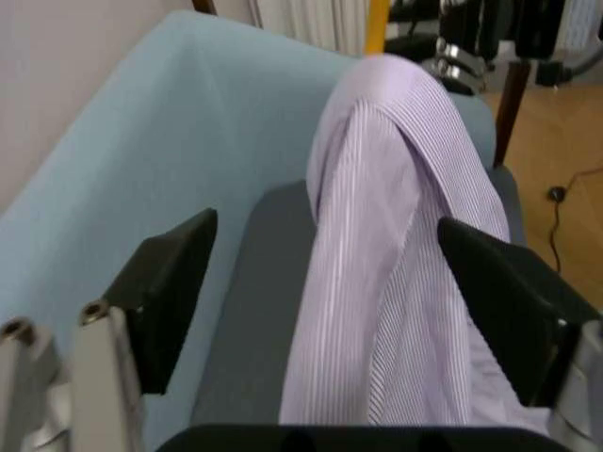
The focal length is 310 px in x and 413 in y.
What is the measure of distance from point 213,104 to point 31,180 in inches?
13.53

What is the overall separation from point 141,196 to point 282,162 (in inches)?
13.97

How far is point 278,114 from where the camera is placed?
69.4 centimetres

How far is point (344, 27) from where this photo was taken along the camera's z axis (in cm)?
108.5

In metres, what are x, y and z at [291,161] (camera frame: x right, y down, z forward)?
(-0.019, -0.127, 0.773)

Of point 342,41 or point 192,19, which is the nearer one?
point 192,19

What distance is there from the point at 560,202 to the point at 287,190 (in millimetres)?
971

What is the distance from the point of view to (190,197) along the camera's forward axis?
0.62m

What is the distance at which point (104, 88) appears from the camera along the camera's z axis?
0.53 meters

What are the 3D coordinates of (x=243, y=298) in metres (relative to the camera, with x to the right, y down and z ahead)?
(-0.128, 0.122, 0.705)

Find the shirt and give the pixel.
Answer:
(397, 273)

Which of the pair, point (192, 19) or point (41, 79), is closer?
point (41, 79)

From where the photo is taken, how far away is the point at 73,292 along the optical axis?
411 mm

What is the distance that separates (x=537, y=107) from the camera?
50.09 inches

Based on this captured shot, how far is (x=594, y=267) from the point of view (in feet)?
3.06

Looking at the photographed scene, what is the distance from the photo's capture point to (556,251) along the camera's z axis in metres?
0.98

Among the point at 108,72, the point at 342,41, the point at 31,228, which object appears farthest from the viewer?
the point at 342,41

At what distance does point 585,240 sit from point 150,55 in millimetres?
1303
